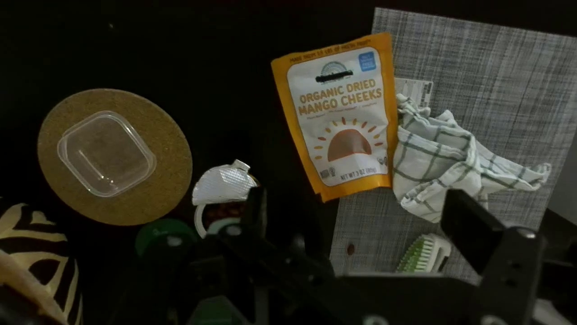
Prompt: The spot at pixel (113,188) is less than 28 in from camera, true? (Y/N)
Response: Y

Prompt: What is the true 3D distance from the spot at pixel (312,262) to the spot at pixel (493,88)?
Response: My estimate is 18 in.

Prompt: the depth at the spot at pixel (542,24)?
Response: Estimated at 16 in.

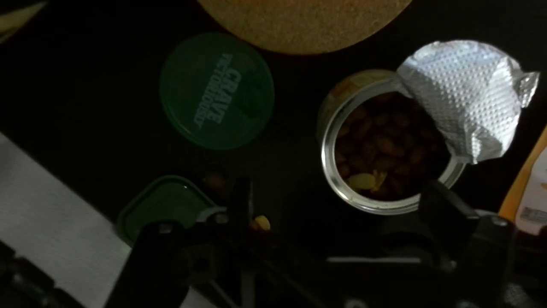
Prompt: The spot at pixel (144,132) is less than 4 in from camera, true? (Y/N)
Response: N

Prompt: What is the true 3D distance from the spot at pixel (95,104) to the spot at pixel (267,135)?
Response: My estimate is 6 in.

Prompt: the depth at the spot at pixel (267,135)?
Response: Estimated at 10 in.

